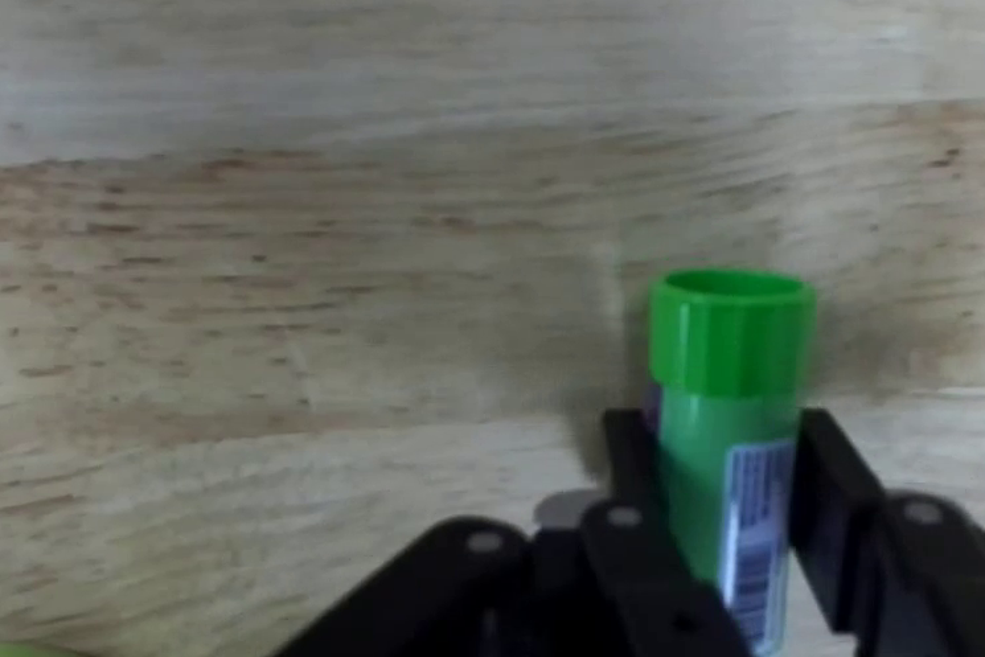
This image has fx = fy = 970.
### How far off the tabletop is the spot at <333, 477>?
It's 0.0 inches up.

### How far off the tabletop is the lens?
The camera is at 6.5 inches.

